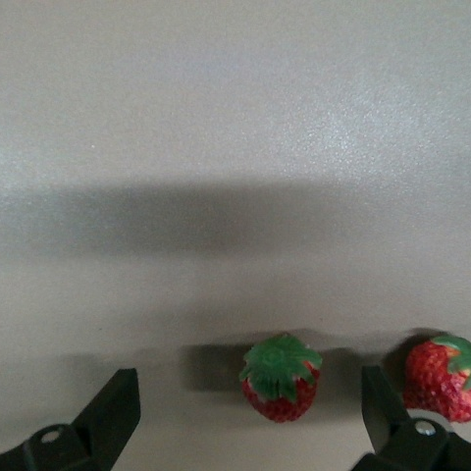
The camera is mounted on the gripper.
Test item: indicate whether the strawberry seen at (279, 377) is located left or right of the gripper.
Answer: Right.
